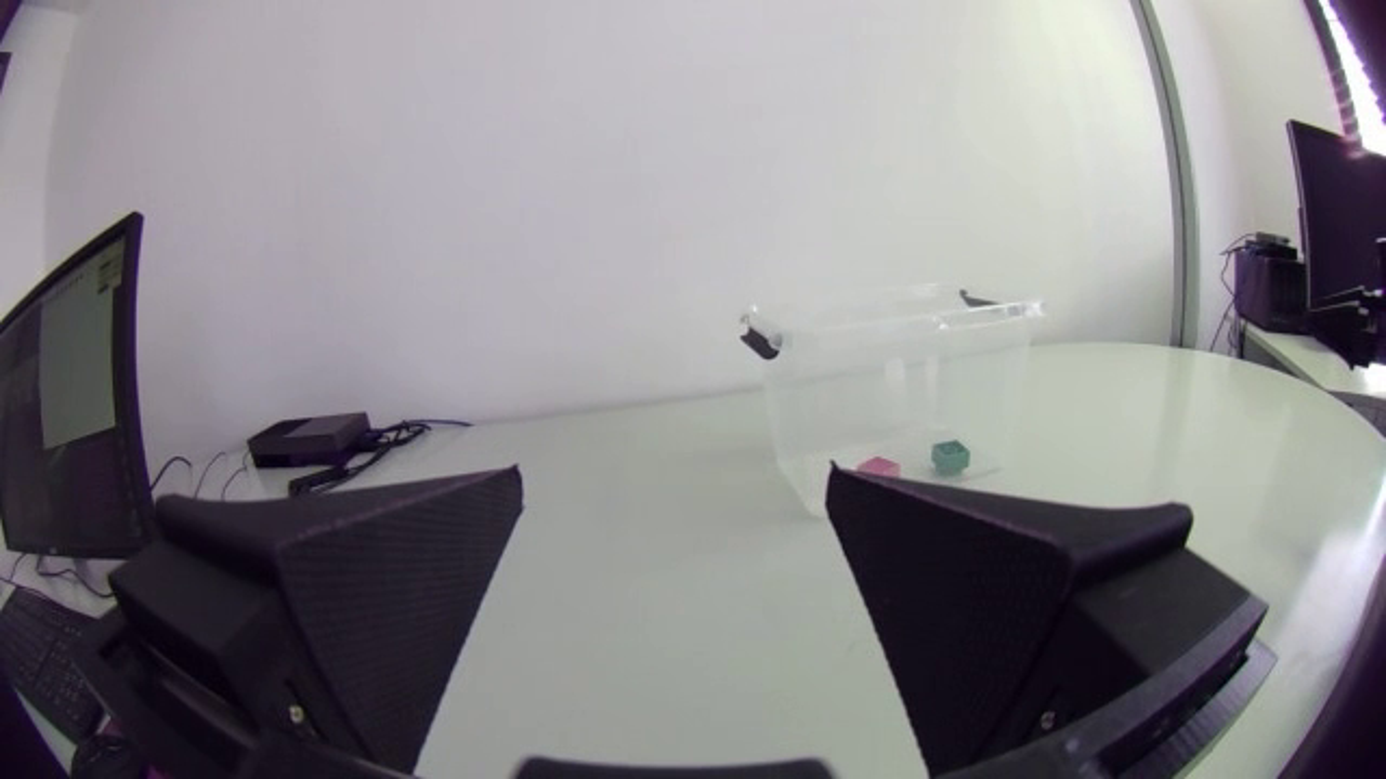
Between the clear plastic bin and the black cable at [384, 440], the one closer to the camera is the clear plastic bin.
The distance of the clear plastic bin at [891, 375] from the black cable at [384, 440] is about 77.3 centimeters.
